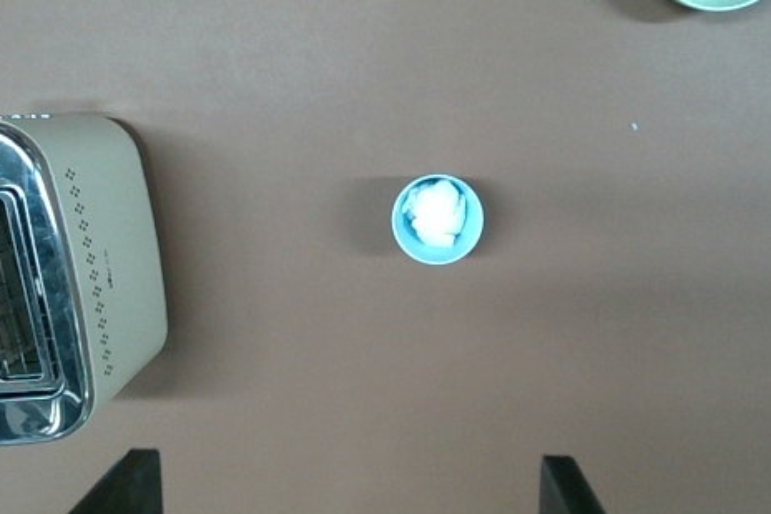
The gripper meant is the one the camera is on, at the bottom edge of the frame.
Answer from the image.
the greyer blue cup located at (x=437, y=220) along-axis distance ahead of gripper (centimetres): 43
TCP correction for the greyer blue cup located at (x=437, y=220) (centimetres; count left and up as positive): -5, 5
